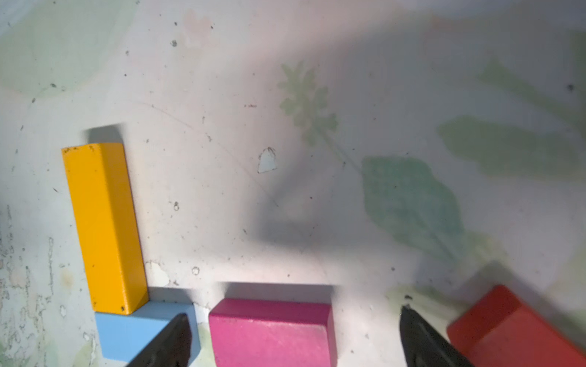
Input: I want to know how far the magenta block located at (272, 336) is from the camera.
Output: approx. 4.6 inches
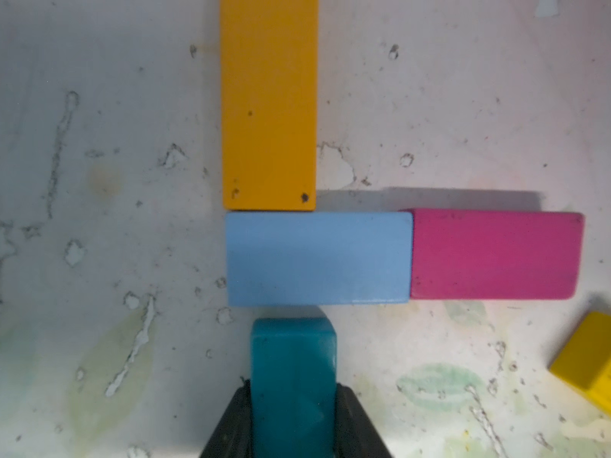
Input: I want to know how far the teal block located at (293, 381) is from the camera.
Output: approx. 3.1 inches
